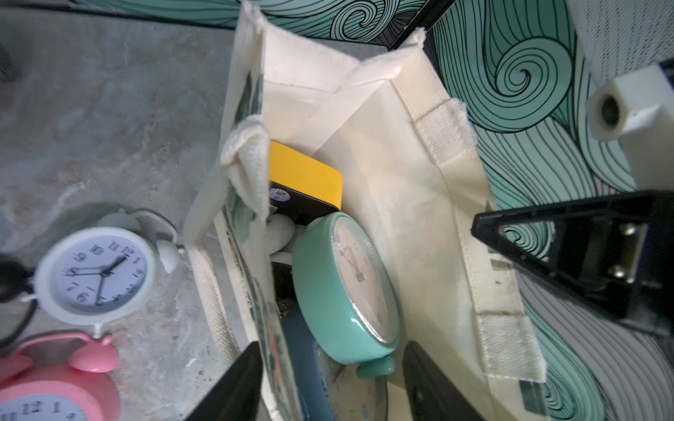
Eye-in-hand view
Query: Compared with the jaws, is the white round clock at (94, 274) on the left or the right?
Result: left
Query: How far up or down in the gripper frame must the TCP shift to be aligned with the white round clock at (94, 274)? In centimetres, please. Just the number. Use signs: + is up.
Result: -6.5
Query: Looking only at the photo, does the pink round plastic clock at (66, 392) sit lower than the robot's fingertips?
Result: Yes
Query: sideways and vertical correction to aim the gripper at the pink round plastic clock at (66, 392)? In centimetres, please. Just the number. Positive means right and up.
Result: (-23.1, -13.2)
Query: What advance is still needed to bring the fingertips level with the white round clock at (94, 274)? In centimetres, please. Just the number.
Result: 12.0
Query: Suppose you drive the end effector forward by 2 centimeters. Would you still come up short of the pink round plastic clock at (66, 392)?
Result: Yes
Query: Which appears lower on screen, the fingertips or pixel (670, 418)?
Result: Pixel (670, 418)
